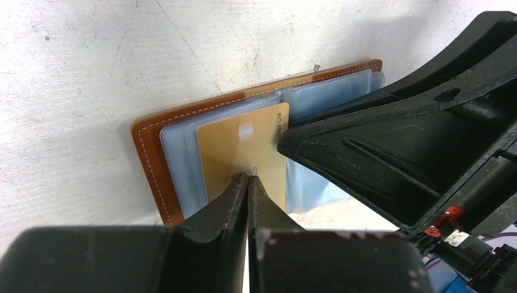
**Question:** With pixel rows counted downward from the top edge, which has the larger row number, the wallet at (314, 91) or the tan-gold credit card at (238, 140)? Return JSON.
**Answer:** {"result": "the tan-gold credit card"}

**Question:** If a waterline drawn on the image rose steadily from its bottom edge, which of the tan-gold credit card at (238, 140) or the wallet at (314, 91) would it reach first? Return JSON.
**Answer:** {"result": "the tan-gold credit card"}

